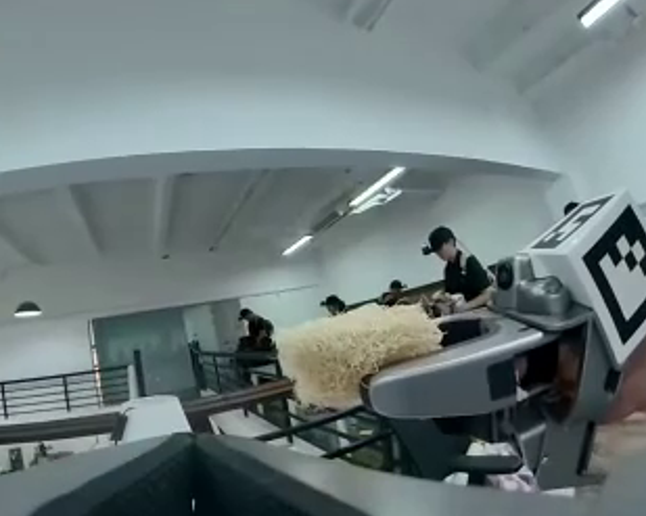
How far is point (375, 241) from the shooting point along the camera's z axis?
23.410ft

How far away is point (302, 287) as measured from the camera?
7.898 m

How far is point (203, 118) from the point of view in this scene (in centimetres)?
155.1

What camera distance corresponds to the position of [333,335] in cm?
17.2

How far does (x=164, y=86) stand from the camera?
4.868ft

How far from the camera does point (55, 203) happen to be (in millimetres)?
3401

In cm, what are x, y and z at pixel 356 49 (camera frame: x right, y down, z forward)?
(36.2, -162.9, 240.9)

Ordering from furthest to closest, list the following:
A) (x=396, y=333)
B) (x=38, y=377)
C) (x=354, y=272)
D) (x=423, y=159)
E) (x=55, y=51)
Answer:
(x=354, y=272), (x=38, y=377), (x=423, y=159), (x=55, y=51), (x=396, y=333)

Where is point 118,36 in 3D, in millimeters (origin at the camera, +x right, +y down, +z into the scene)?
(-1080, -1387, 1417)

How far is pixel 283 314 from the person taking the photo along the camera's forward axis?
7.343 meters

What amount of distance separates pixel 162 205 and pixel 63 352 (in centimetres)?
377.0

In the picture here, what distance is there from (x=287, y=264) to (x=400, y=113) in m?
5.642

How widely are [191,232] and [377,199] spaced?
3520 mm

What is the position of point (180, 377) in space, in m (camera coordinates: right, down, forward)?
(-3.027, 2.718, 6.281)

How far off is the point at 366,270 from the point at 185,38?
6.144 m

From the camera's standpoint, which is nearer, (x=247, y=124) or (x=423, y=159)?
(x=247, y=124)

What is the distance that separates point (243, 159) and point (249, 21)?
1135 mm

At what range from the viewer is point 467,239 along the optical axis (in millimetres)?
5764

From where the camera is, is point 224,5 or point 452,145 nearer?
point 224,5

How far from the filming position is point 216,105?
1.616 meters

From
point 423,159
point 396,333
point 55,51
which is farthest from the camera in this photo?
point 423,159

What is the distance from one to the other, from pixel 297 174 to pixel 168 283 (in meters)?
3.507

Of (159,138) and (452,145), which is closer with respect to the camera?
(159,138)
